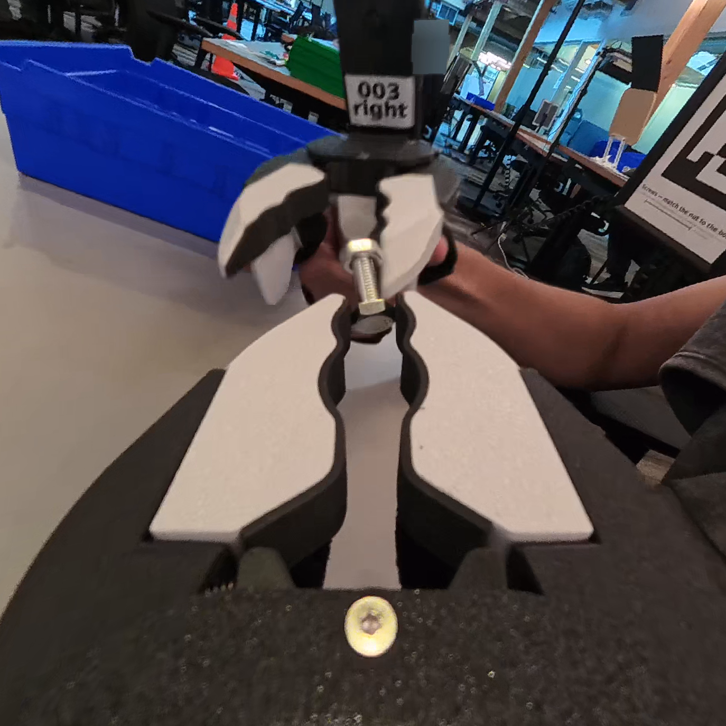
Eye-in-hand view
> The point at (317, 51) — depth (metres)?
1.44 metres
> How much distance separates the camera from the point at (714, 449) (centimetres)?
32 centimetres
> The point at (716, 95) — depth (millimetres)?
597 millimetres
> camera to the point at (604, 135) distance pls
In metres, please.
2.76 metres
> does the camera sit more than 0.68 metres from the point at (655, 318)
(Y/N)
N
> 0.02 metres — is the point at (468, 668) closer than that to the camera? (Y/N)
N
